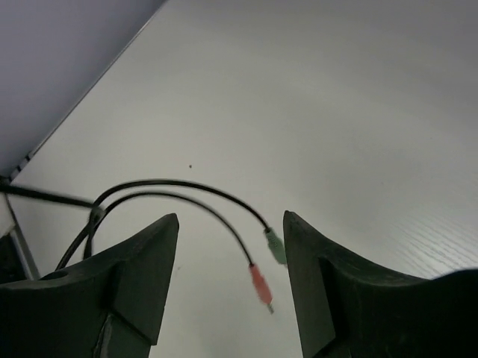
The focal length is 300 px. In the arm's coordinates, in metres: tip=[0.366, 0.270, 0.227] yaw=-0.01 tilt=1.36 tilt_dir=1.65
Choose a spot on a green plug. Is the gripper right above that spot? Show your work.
Green plug: at (274, 242)
Going straight down, the gripper lands at: (307, 275)
Gap right in the picture: about -0.032 m
Gap up in the picture: about 0.039 m
Picture right, in the arm's axes = (cos(yaw), sin(yaw)) = (cos(-0.01), sin(-0.01)) = (1.000, -0.010)
Picture up, in the arm's axes = (-sin(yaw), cos(yaw)) = (0.010, 1.000)
Move = gap right * picture right + gap up * picture up = -0.032 * (1.000, -0.010) + 0.039 * (0.010, 1.000) = (-0.032, 0.039) m
New position = tip + move = (0.366, 0.270) + (-0.032, 0.039) = (0.334, 0.309) m
Length of the move = sqrt((-0.032)^2 + 0.039^2) = 0.050 m
Lined up (within 0.02 m)? 0.050 >= 0.02, so no
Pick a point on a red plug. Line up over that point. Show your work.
Red plug: at (259, 283)
Going straight down, the gripper lands at: (307, 275)
Gap right in the picture: about -0.054 m
Gap up in the picture: about -0.005 m
Picture right, in the arm's axes = (cos(yaw), sin(yaw)) = (cos(-0.01), sin(-0.01)) = (1.000, -0.010)
Picture up, in the arm's axes = (-sin(yaw), cos(yaw)) = (0.010, 1.000)
Move = gap right * picture right + gap up * picture up = -0.054 * (1.000, -0.010) + (-0.005) * (0.010, 1.000) = (-0.054, -0.004) m
New position = tip + move = (0.366, 0.270) + (-0.054, -0.004) = (0.312, 0.266) m
Length of the move = sqrt((-0.054)^2 + (-0.004)^2) = 0.054 m
Lined up before moving (within 0.02 m)? 0.054 >= 0.02, so no
